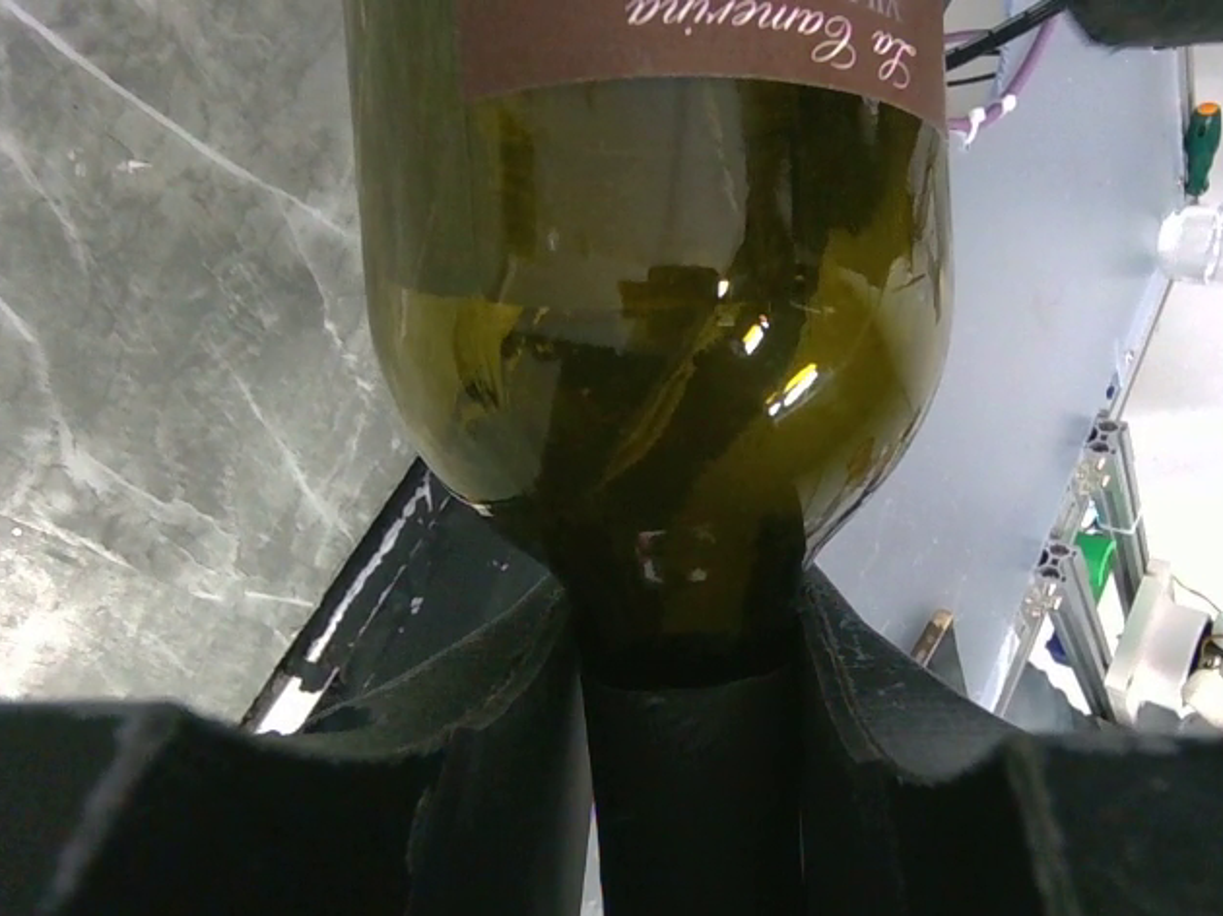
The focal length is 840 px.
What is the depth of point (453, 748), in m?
0.065
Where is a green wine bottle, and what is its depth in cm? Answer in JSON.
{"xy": [657, 222], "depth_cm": 8.0}
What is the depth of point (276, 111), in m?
0.181
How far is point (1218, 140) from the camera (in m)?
0.734
